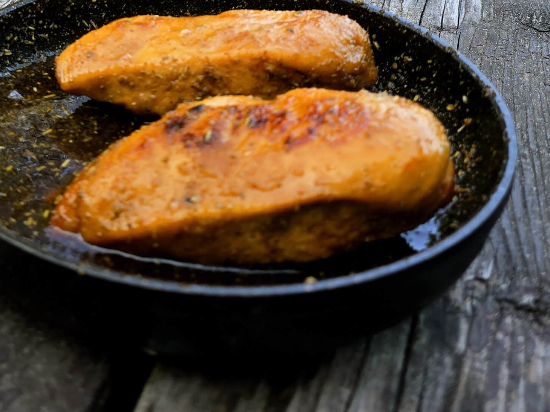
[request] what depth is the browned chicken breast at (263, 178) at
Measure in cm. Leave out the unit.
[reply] 45
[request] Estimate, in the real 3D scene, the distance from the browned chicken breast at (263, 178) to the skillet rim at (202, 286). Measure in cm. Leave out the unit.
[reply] 7
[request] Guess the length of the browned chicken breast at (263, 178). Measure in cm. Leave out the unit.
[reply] 17
